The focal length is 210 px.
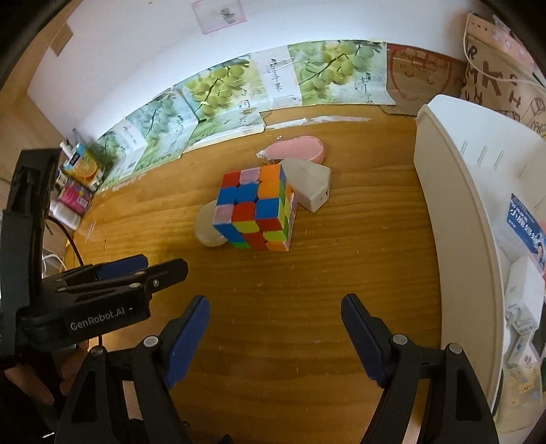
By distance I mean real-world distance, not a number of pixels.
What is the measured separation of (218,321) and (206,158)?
0.233 m

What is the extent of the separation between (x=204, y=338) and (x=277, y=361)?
0.073 metres

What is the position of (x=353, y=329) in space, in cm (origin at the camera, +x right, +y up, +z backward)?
(3.8, -4.4, -9.3)

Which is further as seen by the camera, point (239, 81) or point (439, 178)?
point (239, 81)

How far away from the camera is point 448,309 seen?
11.4 cm

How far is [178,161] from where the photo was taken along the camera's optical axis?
312 millimetres

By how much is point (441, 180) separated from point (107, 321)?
23.9 centimetres

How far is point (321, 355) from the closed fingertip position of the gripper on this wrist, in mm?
66

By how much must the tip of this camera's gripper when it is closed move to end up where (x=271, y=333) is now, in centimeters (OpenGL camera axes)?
(-0.5, -4.1, -3.5)

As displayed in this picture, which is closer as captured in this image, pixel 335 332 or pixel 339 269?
pixel 335 332

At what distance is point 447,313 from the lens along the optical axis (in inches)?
4.50

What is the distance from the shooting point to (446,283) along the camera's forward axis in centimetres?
12.3

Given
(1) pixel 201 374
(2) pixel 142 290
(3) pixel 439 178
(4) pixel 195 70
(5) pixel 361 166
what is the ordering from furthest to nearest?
(4) pixel 195 70
(5) pixel 361 166
(1) pixel 201 374
(3) pixel 439 178
(2) pixel 142 290

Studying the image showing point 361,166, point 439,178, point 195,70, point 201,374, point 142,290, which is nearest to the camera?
point 142,290

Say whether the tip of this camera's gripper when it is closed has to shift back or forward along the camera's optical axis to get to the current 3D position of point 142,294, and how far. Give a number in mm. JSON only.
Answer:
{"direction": "back", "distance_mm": 37}

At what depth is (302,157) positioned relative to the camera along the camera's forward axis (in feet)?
0.706

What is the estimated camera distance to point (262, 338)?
164mm

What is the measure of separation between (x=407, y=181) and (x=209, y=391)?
290mm

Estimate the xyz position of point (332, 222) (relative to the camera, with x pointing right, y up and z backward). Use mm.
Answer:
(52, 17, -192)

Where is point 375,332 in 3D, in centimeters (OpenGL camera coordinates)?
(4.2, -3.9, -7.7)

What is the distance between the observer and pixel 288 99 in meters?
0.306

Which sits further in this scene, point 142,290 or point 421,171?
point 421,171

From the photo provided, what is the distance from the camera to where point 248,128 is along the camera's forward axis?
0.954 ft

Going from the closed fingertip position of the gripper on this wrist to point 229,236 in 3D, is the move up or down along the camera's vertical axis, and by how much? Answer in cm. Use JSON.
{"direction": "up", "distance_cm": 4.0}

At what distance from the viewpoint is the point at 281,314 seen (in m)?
0.169

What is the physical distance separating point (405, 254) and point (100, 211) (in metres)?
0.547

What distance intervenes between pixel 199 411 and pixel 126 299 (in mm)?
147
